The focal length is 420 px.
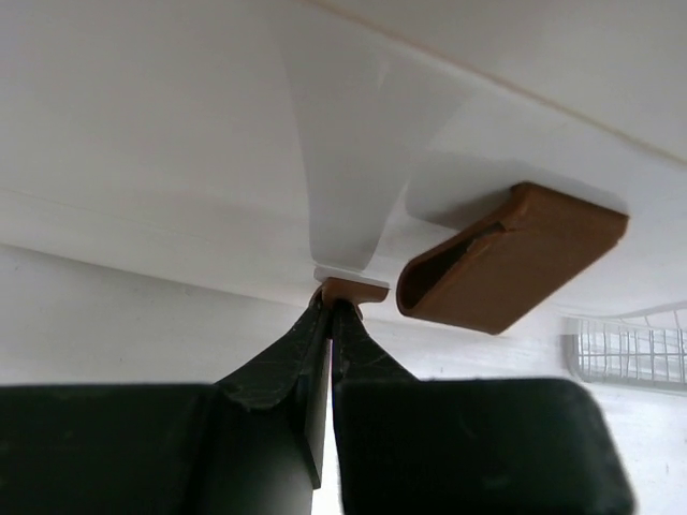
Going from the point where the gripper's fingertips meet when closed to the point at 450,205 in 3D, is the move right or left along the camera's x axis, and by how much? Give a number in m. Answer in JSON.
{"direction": "right", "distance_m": 0.023}

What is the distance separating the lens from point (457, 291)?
70 mm

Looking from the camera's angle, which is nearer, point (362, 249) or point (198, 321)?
point (362, 249)

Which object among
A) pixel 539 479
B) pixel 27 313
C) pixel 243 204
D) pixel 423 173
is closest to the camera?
pixel 539 479

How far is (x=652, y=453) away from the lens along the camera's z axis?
248mm

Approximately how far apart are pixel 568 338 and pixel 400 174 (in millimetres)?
223

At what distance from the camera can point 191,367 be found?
0.545 ft

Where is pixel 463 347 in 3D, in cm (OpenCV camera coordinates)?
(5.9, 4.2, 21.4)

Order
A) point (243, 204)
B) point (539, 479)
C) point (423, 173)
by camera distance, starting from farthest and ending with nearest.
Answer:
point (243, 204) > point (423, 173) > point (539, 479)

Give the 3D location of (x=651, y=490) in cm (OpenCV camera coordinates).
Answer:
(17.6, 13.2, 24.1)

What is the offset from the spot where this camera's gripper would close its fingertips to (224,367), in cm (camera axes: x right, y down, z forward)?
(-4.4, 2.6, 2.1)

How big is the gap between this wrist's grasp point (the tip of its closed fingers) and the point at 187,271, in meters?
0.054

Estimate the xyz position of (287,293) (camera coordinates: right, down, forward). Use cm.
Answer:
(-2.4, 1.2, 16.7)

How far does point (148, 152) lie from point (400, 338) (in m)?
0.154

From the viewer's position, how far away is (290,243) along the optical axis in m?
0.107

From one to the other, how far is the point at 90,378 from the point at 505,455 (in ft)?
0.541

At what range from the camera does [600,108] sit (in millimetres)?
45

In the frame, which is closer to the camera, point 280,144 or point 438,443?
point 438,443

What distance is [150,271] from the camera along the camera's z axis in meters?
0.157

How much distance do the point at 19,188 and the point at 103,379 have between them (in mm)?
86

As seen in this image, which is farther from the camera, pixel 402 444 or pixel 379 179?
pixel 379 179

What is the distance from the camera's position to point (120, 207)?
0.321ft

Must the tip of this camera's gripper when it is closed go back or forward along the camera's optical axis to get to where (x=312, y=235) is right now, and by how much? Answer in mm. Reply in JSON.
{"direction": "back", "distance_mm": 52}

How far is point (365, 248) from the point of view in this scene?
9.8cm

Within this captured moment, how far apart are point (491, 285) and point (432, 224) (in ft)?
0.052

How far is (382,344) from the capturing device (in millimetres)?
197
